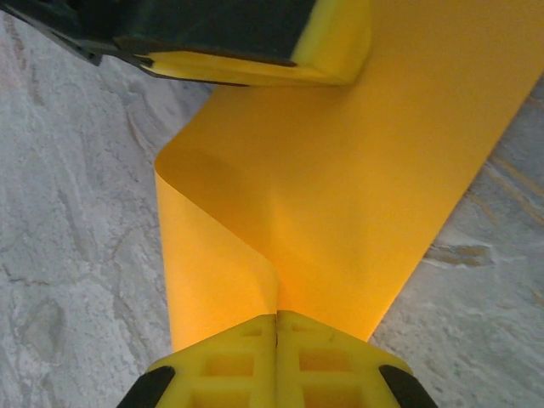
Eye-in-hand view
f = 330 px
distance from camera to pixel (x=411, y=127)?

9.5 centimeters

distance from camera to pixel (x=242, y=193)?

11.9 centimeters

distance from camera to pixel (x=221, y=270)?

11.4 centimeters

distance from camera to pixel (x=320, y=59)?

7.8 centimeters

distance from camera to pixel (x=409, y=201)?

9.3 centimeters

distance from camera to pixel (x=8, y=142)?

20.7 centimeters

